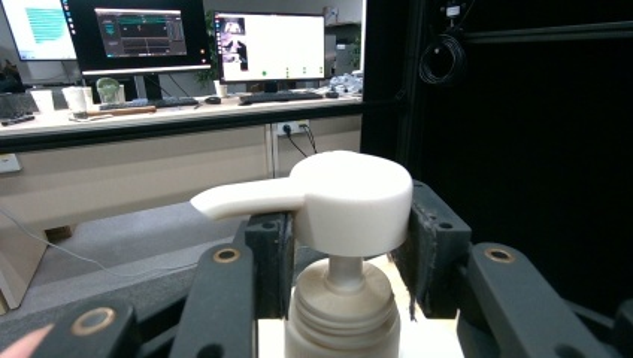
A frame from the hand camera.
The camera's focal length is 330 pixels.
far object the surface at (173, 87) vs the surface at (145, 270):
the surface at (173, 87)
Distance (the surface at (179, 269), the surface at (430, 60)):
1.47m
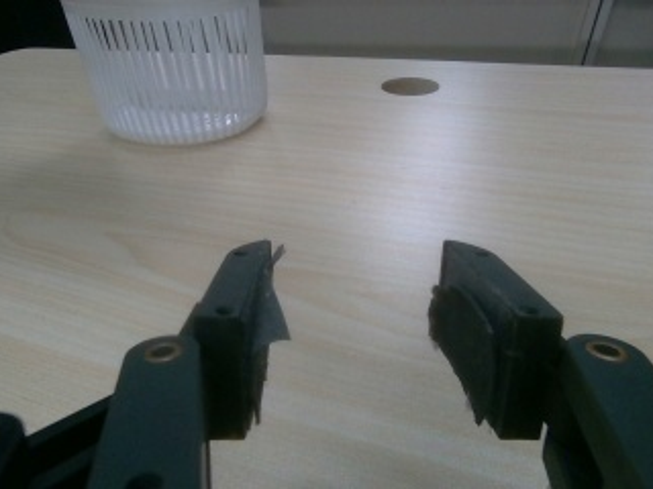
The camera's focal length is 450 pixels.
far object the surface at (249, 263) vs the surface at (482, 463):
the surface at (482, 463)
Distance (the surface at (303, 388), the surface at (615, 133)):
0.28m
